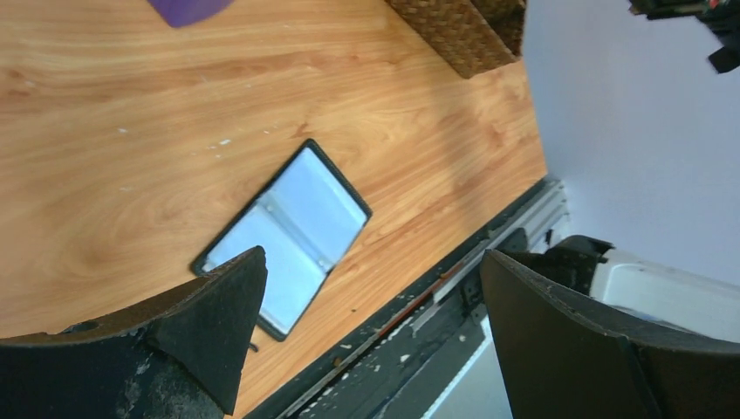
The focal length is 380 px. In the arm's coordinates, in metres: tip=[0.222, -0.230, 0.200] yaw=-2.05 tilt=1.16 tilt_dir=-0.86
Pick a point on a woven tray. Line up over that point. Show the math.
Woven tray: at (471, 30)
Going straight down, the gripper lands at: (213, 256)
Gap right in the image ≈ 0.255 m
Gap up in the image ≈ 0.268 m
Image right, in the arm's axes = (cos(yaw), sin(yaw)) = (cos(-2.05), sin(-2.05)) = (-0.461, -0.887)
Image up, in the arm's axes = (-sin(yaw), cos(yaw)) = (0.887, -0.461)
Move = gap right × image right + gap up × image up = 0.255 × (-0.461, -0.887) + 0.268 × (0.887, -0.461) = (0.120, -0.350) m
Goal = tip + move = (0.222, -0.230) + (0.120, -0.350) = (0.342, -0.580) m
Length of the move = √(0.120² + (-0.350)²) = 0.370 m
Lined up before the move (within 0.02 m)? 0.370 ≥ 0.02, so no
